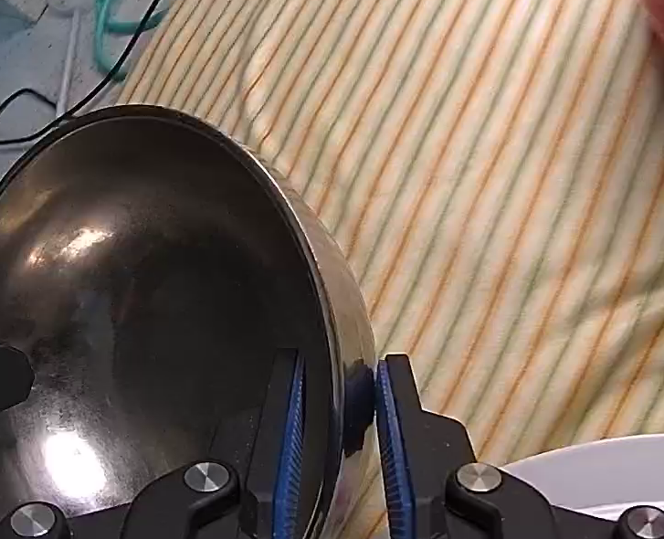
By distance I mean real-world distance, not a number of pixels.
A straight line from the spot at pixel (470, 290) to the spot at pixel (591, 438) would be 6 cm long.
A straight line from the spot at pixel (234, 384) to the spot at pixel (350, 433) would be 6 cm long.
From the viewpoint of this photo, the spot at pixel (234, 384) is 15 cm away.
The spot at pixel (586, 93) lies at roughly 17 cm from the camera.
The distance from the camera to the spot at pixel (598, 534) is 7 cm.
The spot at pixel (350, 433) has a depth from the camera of 11 cm.
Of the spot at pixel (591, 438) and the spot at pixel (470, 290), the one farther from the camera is the spot at pixel (470, 290).
